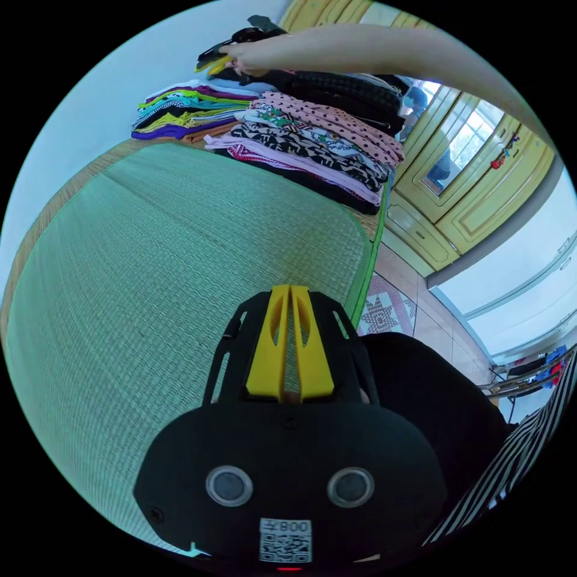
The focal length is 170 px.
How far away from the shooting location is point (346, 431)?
4.3 cm

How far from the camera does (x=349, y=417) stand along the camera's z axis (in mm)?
46

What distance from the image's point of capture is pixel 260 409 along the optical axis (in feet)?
0.163

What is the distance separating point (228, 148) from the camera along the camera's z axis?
142mm

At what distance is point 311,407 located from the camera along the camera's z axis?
0.165 feet

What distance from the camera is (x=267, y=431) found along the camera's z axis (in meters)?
0.043

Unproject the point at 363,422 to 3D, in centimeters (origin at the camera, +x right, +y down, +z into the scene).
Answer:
(2.5, 4.4, 4.4)

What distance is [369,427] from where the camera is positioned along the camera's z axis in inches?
1.66

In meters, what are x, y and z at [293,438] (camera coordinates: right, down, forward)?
(0.001, 0.046, 0.042)

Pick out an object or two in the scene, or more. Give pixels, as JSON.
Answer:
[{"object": "yellow cabinet", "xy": [481, 163]}, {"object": "green woven mat", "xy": [150, 270]}]

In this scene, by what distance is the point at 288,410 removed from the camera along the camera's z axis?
0.050 meters

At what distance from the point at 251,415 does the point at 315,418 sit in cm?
2.2

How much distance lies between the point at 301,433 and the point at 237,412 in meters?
0.023
